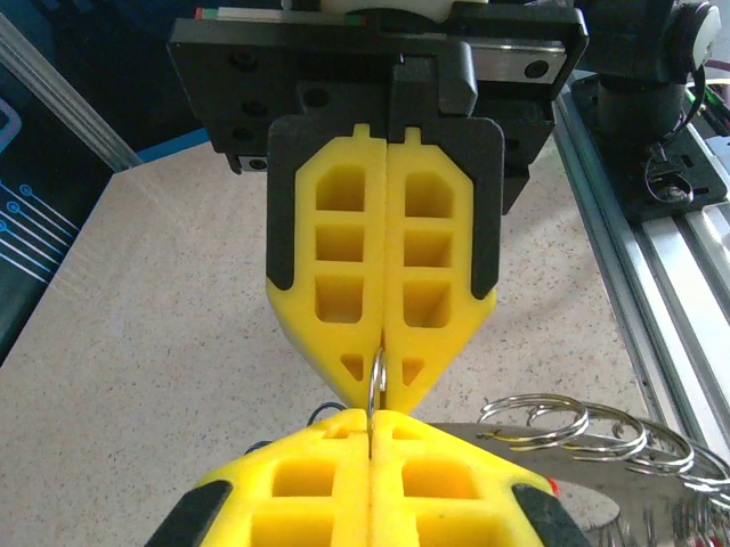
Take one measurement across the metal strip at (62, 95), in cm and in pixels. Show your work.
True span: about 5.2 cm
Opposite edges: (49, 108), (72, 86)
Span in the image = sqrt((72 - 49)^2 + (108 - 86)^2) = 32 px
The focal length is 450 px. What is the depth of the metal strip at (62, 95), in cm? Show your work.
Depth = focal length * true span / span in the image = 450 * 5.2 / 32 = 73.1 cm
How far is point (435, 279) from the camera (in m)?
0.095
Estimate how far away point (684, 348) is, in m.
0.286
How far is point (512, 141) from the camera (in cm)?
13.3
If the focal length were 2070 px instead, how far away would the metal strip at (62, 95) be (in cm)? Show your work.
Depth = focal length * true span / span in the image = 2070 * 5.2 / 32 = 336.4 cm
